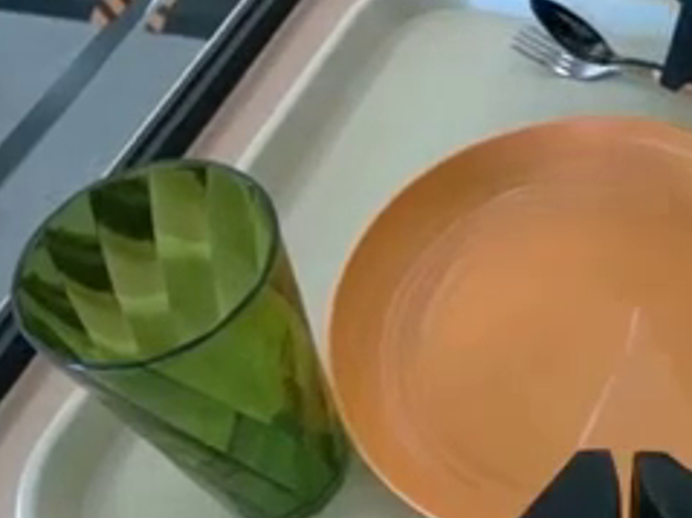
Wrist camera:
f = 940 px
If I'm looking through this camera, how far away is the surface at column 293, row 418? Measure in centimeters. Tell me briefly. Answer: Looks like 38.2cm.
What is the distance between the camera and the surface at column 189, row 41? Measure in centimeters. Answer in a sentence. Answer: It's about 235.9cm away.
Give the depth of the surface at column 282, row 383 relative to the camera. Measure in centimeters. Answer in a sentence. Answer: I'd estimate 36.4cm.
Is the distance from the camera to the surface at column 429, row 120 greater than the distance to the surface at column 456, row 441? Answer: yes
